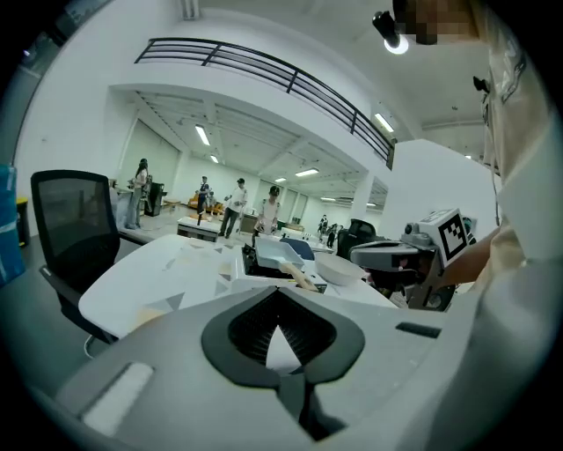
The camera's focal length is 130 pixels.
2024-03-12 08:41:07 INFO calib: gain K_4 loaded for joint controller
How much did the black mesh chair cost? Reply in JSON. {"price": null, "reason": "The photo doesn't show what the chair cost."}
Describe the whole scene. A fisheye view shows a large white room with tables, office chairs and several people standing in the background. A gripper with dark jaws is at the bottom, in front of a white table with some items on it. A railing runs along an upper level, and a device with a black-and-white square marker is on the right.
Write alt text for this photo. Fisheye view from a gripper facing a white table in a bright, open workspace with people in the background.
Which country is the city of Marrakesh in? Marrakesh is in Morocco.
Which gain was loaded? The gain loaded was K_4.
What is the depth value of point column 192, row 201 (m)? No need to be exact. Reply in plain English. The estimated depth of point column 192, row 201 from the camera is 5.0 m.
Which object has the greater depth, the point at column 280, row 255 or point column 171, row 122? Reply in plain English. Between the point at column 280, row 255 and point column 171, row 122, the object deeper in the scene is point column 171, row 122.
